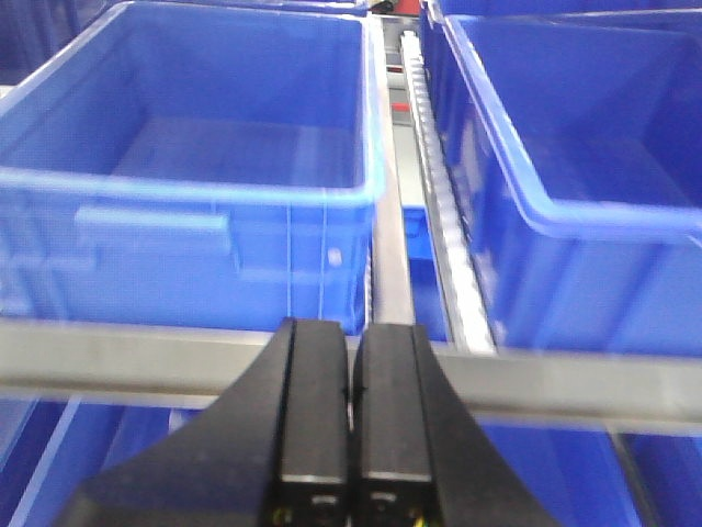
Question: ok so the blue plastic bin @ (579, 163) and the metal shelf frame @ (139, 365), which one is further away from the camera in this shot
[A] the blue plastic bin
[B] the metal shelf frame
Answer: A

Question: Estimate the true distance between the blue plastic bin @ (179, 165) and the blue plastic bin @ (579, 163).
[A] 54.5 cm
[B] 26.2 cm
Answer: A

